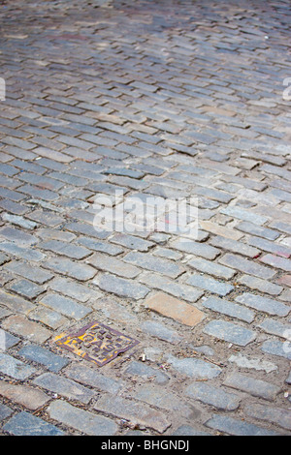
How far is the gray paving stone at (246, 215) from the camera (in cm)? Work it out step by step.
Edge pixels: (222, 208), (266, 222)
True size ~ 31.4 cm
Apparent size = sqrt((266 - 222)**2 + (222 - 208)**2) = 46 px
Focal length ~ 570 px
Depth = focal length * true size / apparent size = 570 * 31.4 / 46 = 389.1 cm
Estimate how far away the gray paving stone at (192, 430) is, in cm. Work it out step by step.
Edge pixels: (172, 433), (211, 434)
True size ~ 15.7 cm
Apparent size = sqrt((211 - 172)**2 + (434 - 433)**2) = 39 px
Depth = focal length * true size / apparent size = 570 * 15.7 / 39 = 229.5 cm
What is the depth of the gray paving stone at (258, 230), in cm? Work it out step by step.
Edge pixels: (237, 224), (278, 237)
True size ~ 28.2 cm
Apparent size = sqrt((278 - 237)**2 + (237 - 224)**2) = 43 px
Depth = focal length * true size / apparent size = 570 * 28.2 / 43 = 373.8 cm
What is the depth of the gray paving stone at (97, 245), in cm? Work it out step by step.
Edge pixels: (76, 239), (122, 253)
True size ~ 29.7 cm
Apparent size = sqrt((122 - 76)**2 + (253 - 239)**2) = 48 px
Depth = focal length * true size / apparent size = 570 * 29.7 / 48 = 352.7 cm
